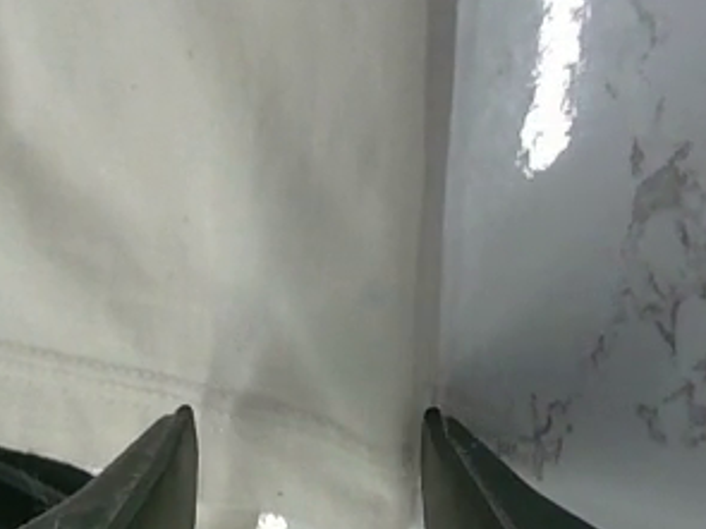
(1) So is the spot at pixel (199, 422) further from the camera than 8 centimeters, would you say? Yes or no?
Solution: yes
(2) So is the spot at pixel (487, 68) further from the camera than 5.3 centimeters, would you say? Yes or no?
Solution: yes
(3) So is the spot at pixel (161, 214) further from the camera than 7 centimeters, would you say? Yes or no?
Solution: yes
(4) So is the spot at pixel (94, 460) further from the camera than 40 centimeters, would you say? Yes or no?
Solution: no
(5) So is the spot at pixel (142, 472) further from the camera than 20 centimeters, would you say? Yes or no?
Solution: no
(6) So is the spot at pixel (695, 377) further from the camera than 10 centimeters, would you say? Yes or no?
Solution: yes
